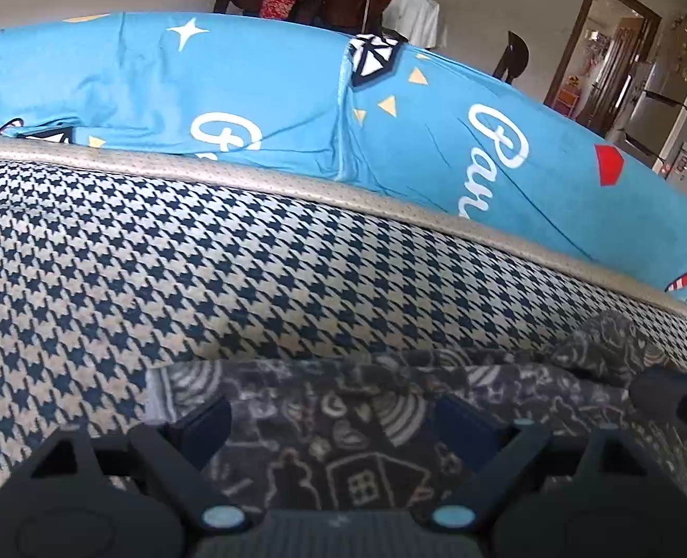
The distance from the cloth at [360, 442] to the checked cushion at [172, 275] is 18 cm.
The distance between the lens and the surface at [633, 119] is 189 cm.
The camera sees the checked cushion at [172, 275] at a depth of 27 cm.
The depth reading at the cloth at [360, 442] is 19 cm.
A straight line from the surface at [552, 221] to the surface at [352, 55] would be 30 cm long.
